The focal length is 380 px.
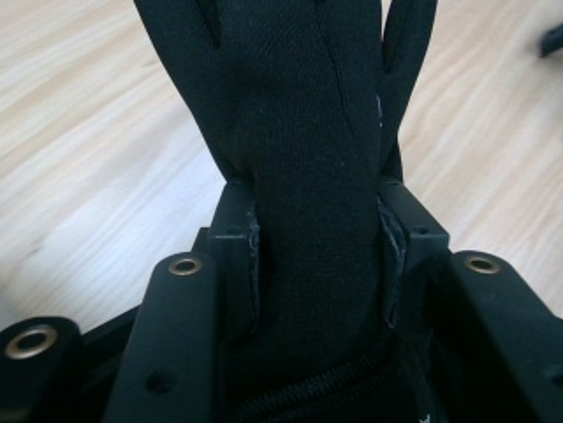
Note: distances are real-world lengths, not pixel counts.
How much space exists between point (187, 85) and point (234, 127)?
1.6 centimetres

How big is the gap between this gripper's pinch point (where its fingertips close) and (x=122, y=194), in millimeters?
186

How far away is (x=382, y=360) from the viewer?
0.095 metres

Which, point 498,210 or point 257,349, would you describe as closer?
point 257,349

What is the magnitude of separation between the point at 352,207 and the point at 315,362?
0.128 ft

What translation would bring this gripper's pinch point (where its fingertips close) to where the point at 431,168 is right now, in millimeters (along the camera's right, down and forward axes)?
(99, -34, 167)

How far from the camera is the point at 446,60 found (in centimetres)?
31.9

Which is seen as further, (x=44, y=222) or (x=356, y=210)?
(x=44, y=222)

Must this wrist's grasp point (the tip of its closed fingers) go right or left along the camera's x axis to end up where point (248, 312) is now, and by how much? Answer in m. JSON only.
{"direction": "left", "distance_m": 0.018}

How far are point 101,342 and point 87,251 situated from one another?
0.634ft

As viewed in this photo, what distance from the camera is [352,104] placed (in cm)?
8.6

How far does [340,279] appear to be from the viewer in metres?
0.090

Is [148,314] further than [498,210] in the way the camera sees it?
No

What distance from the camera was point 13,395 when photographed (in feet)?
0.163

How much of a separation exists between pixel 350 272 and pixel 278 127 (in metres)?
0.037

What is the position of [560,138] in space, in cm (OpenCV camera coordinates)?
(21.9, -5.7, 29.6)

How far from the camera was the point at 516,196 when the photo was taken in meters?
0.273

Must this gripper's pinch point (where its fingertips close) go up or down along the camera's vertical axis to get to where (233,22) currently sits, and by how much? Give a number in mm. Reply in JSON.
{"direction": "up", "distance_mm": 43}

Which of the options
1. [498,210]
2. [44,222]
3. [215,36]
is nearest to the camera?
[215,36]

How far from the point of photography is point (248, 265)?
0.082 m

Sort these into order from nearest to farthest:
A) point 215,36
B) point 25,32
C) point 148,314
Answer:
point 148,314
point 215,36
point 25,32

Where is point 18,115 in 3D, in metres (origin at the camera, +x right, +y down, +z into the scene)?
(-0.189, -0.069, 0.274)

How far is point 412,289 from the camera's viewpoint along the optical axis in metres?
0.085

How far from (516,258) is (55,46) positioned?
37.6 cm

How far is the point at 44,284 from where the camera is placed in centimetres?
23.0

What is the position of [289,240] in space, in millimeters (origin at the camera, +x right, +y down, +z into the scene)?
(2, 7, 89)

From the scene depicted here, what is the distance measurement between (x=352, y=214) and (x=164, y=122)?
0.226 m
